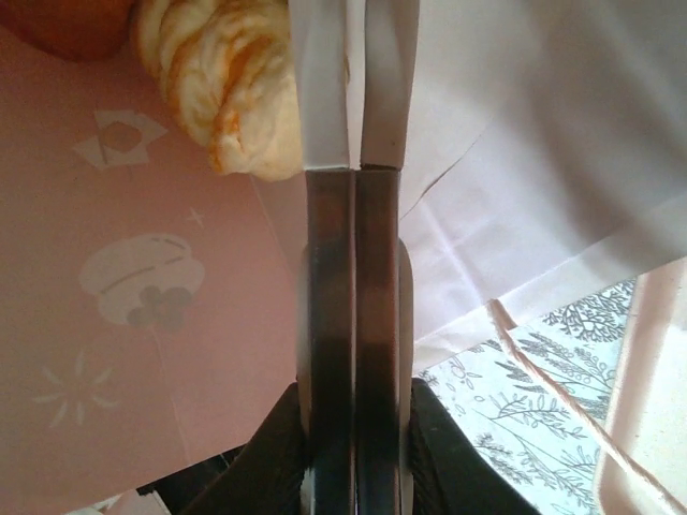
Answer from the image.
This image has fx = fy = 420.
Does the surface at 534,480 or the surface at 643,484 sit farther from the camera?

the surface at 534,480

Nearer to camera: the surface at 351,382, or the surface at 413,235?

the surface at 351,382

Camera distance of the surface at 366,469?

7.7 centimeters

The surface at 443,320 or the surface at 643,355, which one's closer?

the surface at 643,355

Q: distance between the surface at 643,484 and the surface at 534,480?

6.3 centimeters

